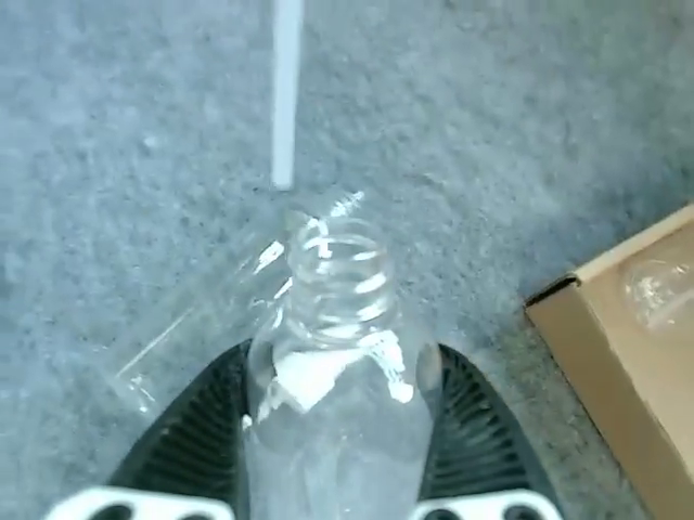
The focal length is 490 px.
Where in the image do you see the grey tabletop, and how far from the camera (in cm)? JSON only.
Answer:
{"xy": [487, 130], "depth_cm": 24.9}

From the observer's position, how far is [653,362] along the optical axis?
0.714 ft

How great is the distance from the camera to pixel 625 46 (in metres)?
0.286

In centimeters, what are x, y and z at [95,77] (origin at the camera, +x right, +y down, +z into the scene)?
(-12.1, -8.4, 22.6)

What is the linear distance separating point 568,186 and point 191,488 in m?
0.225

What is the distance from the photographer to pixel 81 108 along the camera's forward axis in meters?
0.219

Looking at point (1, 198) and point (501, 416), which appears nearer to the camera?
point (501, 416)

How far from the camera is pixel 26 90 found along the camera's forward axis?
218 millimetres

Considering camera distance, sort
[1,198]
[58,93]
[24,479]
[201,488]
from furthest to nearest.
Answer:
[58,93]
[1,198]
[24,479]
[201,488]

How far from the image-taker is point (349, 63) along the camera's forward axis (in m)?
0.250

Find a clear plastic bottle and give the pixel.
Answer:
(335,304)

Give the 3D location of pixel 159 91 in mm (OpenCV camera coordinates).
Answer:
(-93, -79, 228)

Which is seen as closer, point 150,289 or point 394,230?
point 150,289

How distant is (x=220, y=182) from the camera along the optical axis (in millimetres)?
217

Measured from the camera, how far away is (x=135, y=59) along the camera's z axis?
0.232 m

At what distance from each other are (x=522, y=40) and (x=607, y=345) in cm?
18.3

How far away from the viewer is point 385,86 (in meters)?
0.249

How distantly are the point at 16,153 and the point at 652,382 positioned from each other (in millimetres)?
291

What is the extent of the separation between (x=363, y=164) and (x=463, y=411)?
0.507 feet
